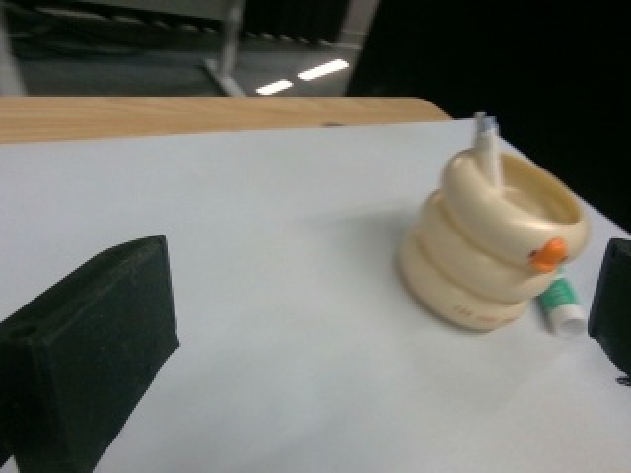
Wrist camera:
Prompt: The holder at pixel x=490, y=249 or the glue stick at pixel x=560, y=300, which one's closer?
Response: the holder

Prompt: Which of point x=290, y=38 and the pen at pixel x=488, y=150 is at the front, depth-wise?
Response: the pen at pixel x=488, y=150

Prompt: Find the distance between the orange nub at pixel x=547, y=255 and the camera. Measure in cm. Roughly is fine. Spell it out.
Response: twenty-four centimetres

Prompt: am i right that point x=186, y=339 is further from camera than point x=359, y=269
(yes/no)
Response: no

Prompt: Work out how far the glue stick at pixel x=560, y=300 is from the pen at pixel x=488, y=150. Measure in cm. Roughly is fine. Spell it out.
Response: fifteen centimetres

Prompt: Point x=507, y=408 is it farther from camera than point x=326, y=75? (yes/no)
Response: no

Prompt: what is distance of point x=269, y=330 to the camera
Measure in cm. Roughly is fine. Spell it out.
Response: twenty-five centimetres

